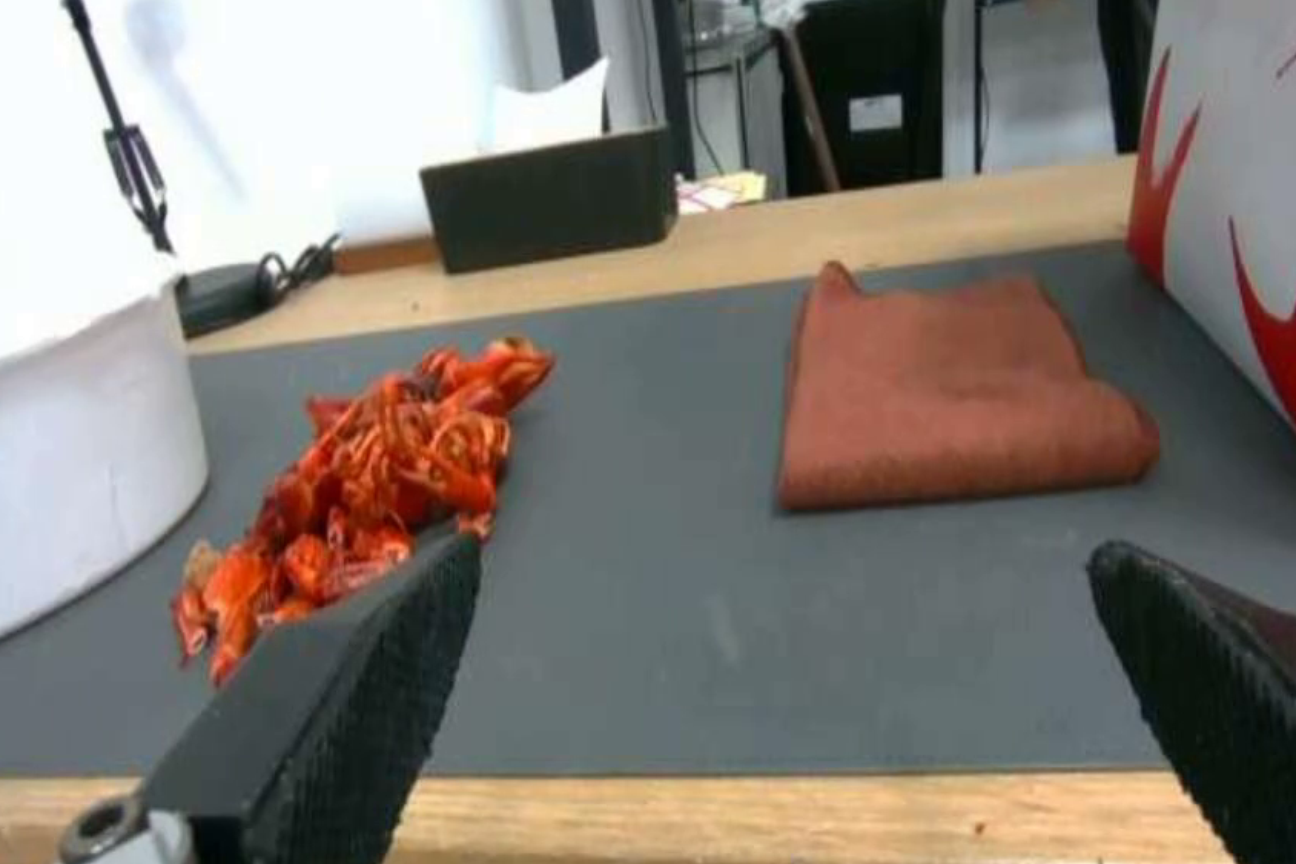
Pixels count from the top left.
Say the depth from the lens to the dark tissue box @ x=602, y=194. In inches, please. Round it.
I'd say 28 in.
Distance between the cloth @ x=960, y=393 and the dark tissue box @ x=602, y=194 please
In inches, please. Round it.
Roughly 19 in in a straight line.
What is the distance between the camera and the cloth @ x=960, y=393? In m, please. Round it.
0.33 m from the camera.
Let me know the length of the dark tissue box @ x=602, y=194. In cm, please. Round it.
Somewhere around 24 cm.
